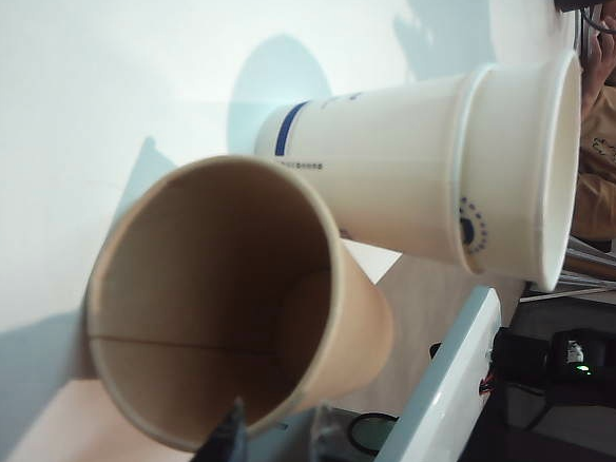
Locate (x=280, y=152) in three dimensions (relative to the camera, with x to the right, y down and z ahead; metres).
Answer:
(-0.011, -0.030, 0.185)

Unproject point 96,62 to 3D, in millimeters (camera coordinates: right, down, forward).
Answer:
(-58, -47, 136)

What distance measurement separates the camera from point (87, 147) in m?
0.136

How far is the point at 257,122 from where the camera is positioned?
0.634ft

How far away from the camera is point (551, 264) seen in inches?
6.05

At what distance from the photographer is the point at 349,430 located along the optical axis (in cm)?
52.2

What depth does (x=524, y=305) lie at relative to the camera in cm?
467.0

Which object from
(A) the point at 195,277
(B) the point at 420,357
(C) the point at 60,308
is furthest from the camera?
(B) the point at 420,357

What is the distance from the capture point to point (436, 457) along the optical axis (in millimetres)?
448

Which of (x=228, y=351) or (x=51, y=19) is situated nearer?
(x=51, y=19)

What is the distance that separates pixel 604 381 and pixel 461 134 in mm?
492

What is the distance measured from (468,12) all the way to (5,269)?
384 millimetres

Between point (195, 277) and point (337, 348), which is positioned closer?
point (337, 348)

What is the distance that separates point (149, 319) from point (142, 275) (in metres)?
0.014

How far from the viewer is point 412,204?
0.150 metres

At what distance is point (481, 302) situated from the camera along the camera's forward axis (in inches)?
22.87

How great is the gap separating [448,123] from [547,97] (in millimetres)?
27

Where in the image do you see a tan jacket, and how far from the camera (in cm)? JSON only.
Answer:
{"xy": [614, 136], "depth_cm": 120.5}
